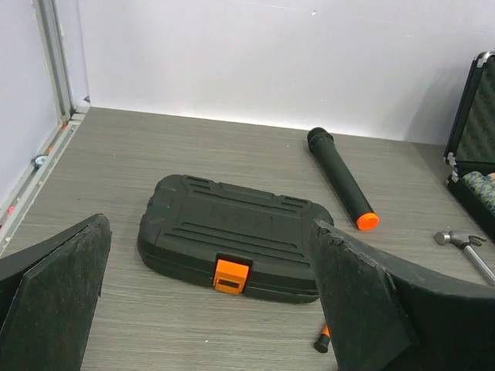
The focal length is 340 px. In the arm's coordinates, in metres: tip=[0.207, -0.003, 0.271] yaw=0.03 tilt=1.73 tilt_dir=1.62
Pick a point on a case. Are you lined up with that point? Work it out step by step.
Case: at (212, 222)
Going straight down, the gripper lands: below the picture
Gap right in the picture ≈ 0.023 m
Gap up in the picture ≈ 0.187 m
Picture right, in the arm's axes = (cos(yaw), sin(yaw)) = (cos(0.03), sin(0.03)) = (1.000, 0.030)
Picture up, in the arm's axes = (-sin(yaw), cos(yaw)) = (-0.030, 1.000)
Move = gap right × picture right + gap up × picture up = 0.023 × (1.000, 0.030) + 0.187 × (-0.030, 1.000) = (0.017, 0.188) m
New position = tip + move = (0.207, -0.003) + (0.017, 0.188) = (0.224, 0.185) m
Length of the move = √(0.017² + 0.188²) = 0.189 m
Lined up (within 0.02 m)? 0.189 ≥ 0.02, so no
